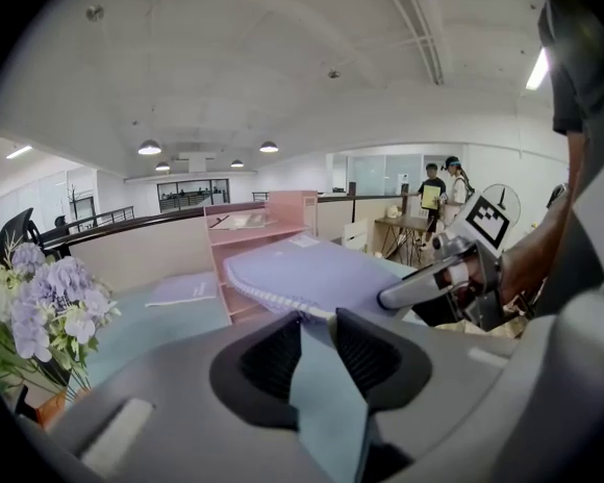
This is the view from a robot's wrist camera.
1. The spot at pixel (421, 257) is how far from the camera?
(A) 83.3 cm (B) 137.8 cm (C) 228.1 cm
C
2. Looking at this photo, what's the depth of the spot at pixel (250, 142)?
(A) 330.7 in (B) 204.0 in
B
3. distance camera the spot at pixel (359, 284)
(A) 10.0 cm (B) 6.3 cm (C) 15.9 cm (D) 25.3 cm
C
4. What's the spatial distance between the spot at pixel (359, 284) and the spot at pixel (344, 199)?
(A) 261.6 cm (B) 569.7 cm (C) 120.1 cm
C
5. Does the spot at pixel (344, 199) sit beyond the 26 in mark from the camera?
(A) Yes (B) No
A
